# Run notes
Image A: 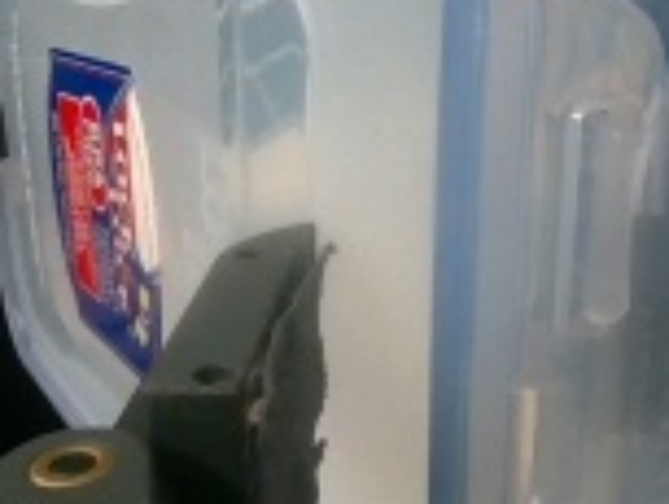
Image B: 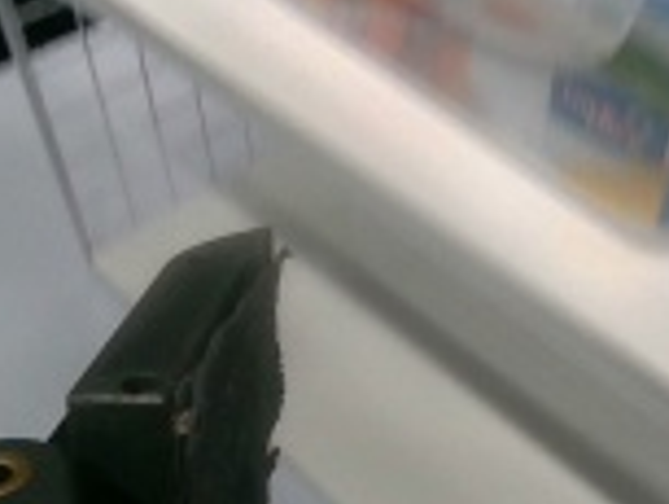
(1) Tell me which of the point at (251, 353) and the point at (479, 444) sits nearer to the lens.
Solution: point at (251, 353)
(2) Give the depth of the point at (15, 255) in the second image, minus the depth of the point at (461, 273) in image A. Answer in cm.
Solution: 43.2
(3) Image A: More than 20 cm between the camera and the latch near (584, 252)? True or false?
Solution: False.
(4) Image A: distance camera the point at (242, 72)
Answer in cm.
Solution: 12.7
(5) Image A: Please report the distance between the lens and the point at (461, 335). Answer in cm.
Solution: 8.4
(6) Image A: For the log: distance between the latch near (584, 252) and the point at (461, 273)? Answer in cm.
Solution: 1.2
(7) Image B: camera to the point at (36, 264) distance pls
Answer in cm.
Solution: 51.0
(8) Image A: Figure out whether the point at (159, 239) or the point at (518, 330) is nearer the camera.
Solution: point at (518, 330)
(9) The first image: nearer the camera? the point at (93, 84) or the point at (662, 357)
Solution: point at (662, 357)
